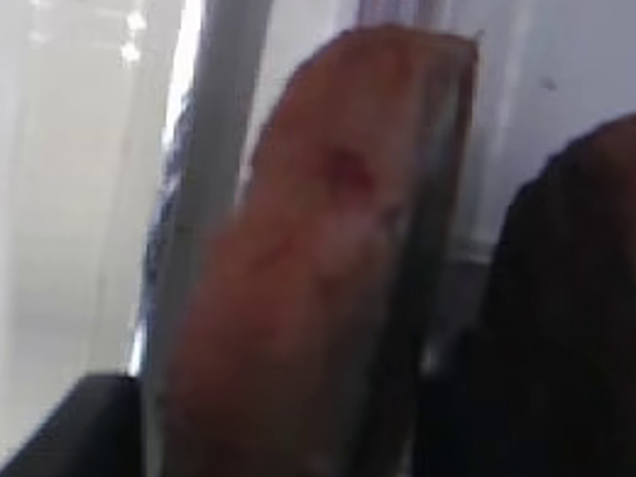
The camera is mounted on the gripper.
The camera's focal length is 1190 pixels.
Camera-to-pixel (260, 253) range?
Around 4.0 inches.
camera to pixel (42, 99) distance pls
Around 7.0 inches.
distance from camera to pixel (329, 417)?
Around 3.9 inches.
Work out how far pixel (118, 214) is from the camera's viewpoint.
Around 7.1 inches.
Which object has the greater depth, pixel (253, 91) or pixel (351, 111)?
Pixel (253, 91).
What distance separates pixel (138, 20) from the camera?
Around 6.9 inches.
